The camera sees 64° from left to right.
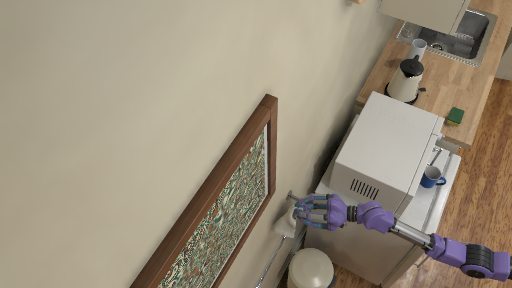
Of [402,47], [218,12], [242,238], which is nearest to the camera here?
[218,12]

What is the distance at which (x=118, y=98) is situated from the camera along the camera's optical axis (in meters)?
0.465

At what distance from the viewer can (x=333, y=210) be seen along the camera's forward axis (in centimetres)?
147.1

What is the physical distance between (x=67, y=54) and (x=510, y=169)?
3351 millimetres

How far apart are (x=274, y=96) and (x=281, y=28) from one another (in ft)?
0.492

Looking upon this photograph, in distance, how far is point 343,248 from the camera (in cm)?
238.6

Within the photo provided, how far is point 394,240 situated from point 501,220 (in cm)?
129.9

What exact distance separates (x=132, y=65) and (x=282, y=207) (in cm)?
130.7

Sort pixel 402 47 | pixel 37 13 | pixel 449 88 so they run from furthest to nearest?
pixel 402 47, pixel 449 88, pixel 37 13

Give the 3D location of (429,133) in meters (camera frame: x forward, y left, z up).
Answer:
(1.873, -0.790, 0.048)

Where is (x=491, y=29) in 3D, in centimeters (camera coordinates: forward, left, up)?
(252.1, -144.3, 70.1)

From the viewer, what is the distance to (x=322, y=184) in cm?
204.9

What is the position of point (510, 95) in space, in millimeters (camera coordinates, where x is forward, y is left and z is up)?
(3393, -2098, 400)

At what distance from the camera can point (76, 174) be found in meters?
0.455

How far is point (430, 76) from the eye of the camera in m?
2.335

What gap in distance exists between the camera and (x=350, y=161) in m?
1.804

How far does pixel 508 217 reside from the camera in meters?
2.820

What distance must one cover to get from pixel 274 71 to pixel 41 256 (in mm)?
601

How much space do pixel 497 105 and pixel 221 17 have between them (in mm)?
3403

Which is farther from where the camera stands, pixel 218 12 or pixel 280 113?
pixel 280 113

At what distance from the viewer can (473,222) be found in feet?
9.210

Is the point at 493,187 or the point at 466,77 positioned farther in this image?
the point at 493,187

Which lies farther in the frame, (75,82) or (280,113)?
(280,113)
